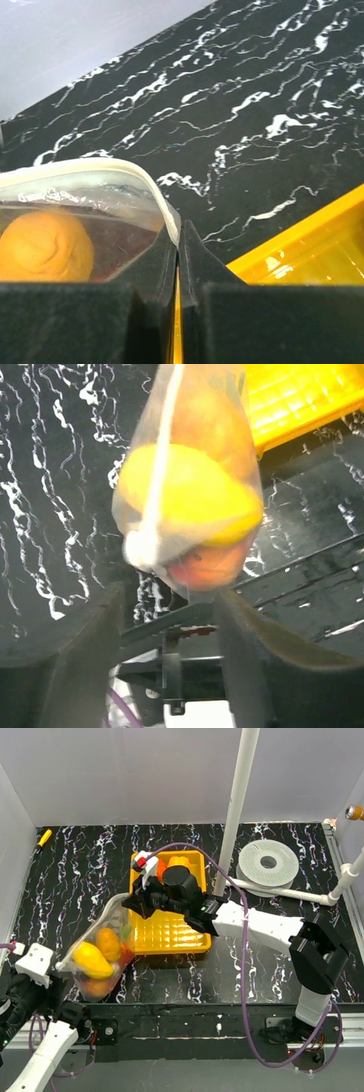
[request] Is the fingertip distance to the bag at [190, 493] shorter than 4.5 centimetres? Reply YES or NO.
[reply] NO
